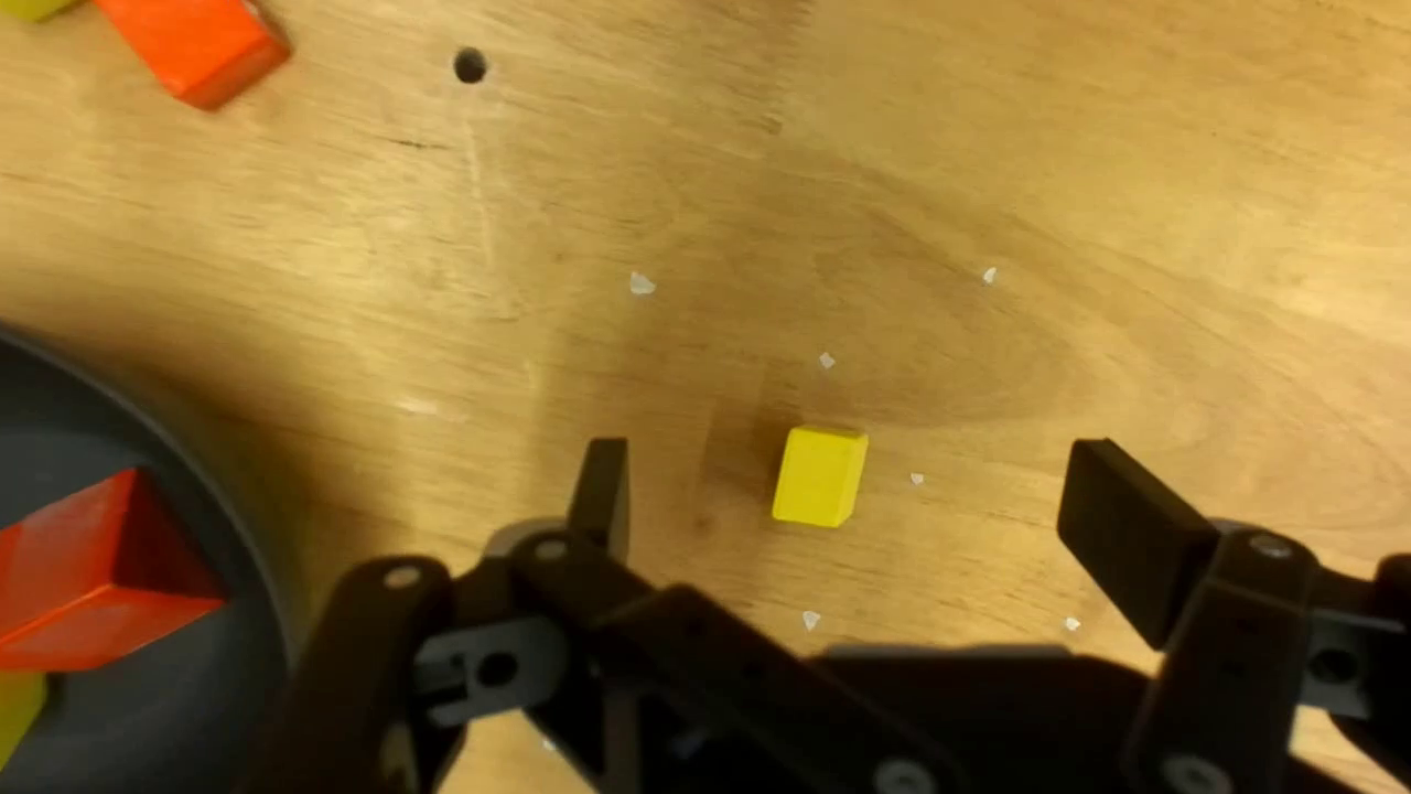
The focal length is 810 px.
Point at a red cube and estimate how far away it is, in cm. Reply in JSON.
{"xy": [110, 582], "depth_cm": 19.4}
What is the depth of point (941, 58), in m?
0.244
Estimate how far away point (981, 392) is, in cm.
26.3
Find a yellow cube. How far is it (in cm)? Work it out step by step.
Location: (825, 453)
Opposite edges: (811, 524), (829, 429)
Apparent span = sqrt((829 - 811)^2 + (524 - 429)^2) = 97 px
Actual span: about 2.9 cm
Depth = focal length * actual span / apparent span = 810 * 2.9 / 97 = 24.2 cm
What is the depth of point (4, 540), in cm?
21.5
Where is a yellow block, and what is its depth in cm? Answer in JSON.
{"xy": [22, 685], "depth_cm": 22.0}
